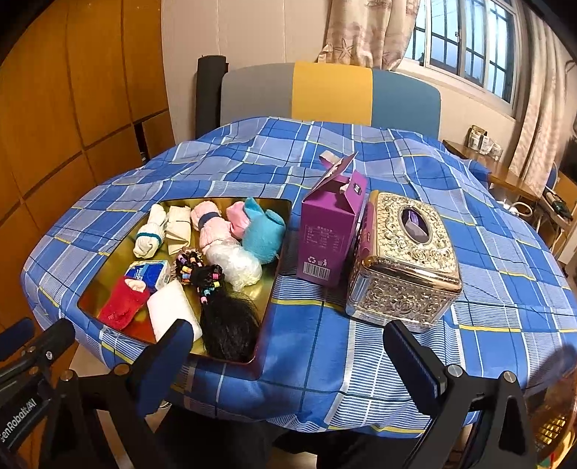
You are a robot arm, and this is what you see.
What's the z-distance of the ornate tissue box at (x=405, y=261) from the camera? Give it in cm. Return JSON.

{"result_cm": 19.7}

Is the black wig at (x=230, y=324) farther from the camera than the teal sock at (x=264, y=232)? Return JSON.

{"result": false}

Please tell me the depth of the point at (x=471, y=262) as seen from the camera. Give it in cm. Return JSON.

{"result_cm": 34.5}

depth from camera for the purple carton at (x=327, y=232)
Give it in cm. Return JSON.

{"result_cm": 24.9}

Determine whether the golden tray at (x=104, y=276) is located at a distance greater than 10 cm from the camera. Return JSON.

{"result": true}

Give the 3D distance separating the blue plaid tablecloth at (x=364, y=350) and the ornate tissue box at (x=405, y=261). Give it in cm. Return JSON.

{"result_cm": 10.9}

